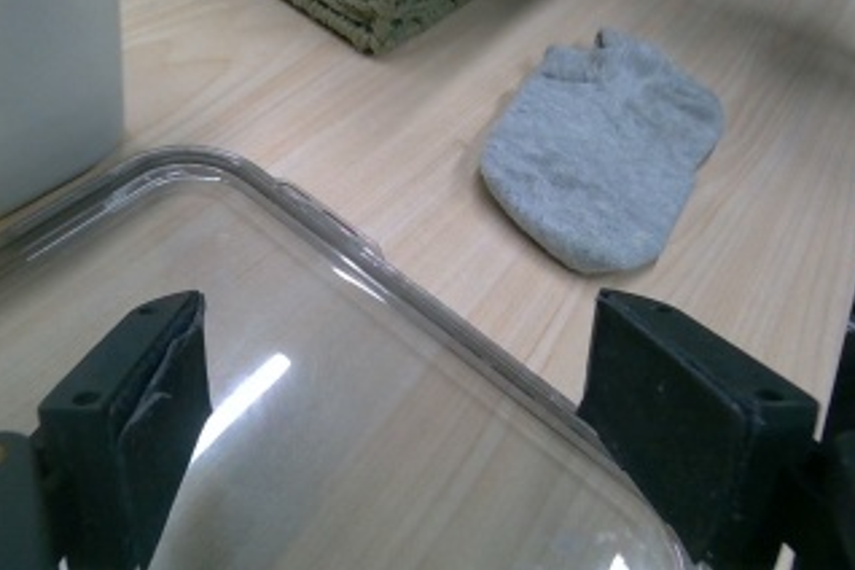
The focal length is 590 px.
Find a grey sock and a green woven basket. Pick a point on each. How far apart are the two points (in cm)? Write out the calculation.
Grey sock: pixel (603, 135), depth: about 23.4 cm
Green woven basket: pixel (377, 4), depth: about 21.9 cm
Offset in the image plane: about 10.3 cm
Depth offset = 23.4 - 21.9 = 1.5 cm
Total distance = sqrt(offset in the image plane^2 + depth offset^2) = sqrt(10.3^2 + 1.5^2) = 10.4 cm
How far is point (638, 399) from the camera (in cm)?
8.6
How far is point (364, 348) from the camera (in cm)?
16.3
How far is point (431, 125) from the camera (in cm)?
22.4
